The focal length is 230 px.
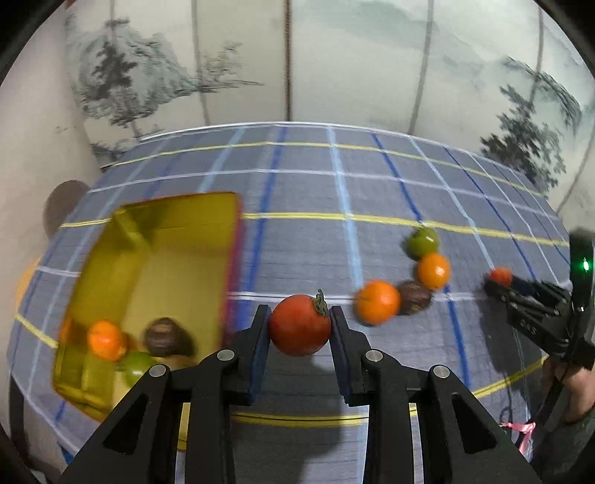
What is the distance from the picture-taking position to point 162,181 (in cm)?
34.1

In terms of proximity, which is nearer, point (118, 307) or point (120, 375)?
point (120, 375)

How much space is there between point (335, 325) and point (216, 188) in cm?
29.2

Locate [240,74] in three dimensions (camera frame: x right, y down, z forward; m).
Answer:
(-0.238, -0.729, 0.709)

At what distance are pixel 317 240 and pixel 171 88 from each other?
1.182 m

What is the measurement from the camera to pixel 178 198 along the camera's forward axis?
0.229 metres

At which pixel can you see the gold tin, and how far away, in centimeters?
(160,268), 22.4 centimeters

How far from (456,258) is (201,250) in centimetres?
30.8

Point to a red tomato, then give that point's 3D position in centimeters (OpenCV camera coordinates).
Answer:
(299, 325), at (0.1, 3.2, 9.7)

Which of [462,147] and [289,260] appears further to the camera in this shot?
[462,147]

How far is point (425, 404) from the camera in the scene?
0.057 m

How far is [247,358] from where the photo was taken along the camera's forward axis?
7.7cm

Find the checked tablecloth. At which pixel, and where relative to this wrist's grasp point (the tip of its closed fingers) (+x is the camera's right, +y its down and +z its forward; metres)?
(305, 253), offset (0.008, -0.033, 0.110)

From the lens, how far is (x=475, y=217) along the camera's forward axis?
29.1cm

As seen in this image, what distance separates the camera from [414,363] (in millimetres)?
163

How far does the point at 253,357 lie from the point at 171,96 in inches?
50.85

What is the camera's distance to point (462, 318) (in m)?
0.185

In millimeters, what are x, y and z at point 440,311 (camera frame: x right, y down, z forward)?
(144, 60, 193)

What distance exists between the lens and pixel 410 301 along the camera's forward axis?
0.175 metres

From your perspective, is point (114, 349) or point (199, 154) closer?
point (114, 349)
